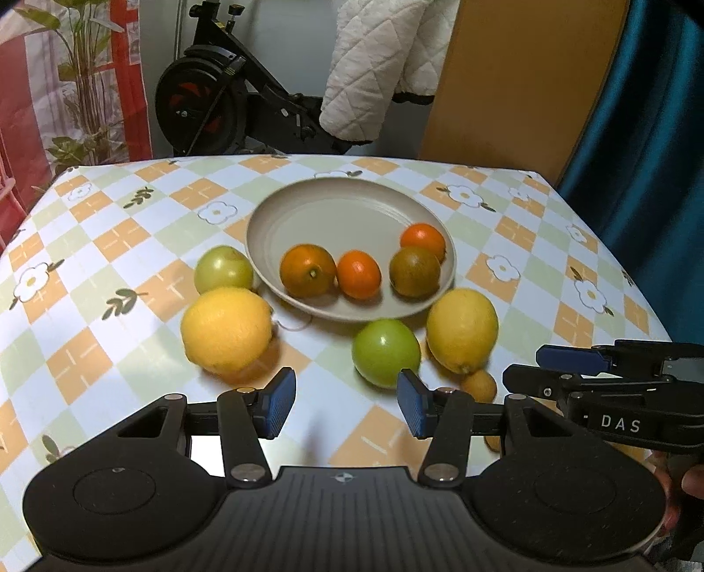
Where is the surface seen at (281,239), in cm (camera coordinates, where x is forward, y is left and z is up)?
(31.3, 6.1, 5.7)

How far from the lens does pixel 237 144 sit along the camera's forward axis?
112.3 centimetres

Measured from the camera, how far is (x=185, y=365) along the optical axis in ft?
0.733

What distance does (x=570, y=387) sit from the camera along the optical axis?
14.5cm

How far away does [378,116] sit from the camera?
29.18 inches

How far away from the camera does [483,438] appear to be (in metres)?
0.215

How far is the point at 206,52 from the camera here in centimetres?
83.6

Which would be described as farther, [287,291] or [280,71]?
[280,71]

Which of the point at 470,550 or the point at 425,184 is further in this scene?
the point at 425,184

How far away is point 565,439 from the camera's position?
0.062 m

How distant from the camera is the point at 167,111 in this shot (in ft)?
3.416

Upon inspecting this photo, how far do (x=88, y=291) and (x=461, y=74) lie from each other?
0.685 m

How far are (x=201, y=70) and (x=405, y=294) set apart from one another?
116.6 cm

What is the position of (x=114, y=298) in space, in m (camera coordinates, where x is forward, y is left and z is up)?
(0.248, 0.211, 0.000)

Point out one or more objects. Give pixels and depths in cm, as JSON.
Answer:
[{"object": "plate", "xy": [326, 211], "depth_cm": 34.6}]

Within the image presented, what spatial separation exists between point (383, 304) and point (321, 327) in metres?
0.057

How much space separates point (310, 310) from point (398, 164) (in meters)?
0.329

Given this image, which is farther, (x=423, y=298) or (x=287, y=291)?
(x=423, y=298)
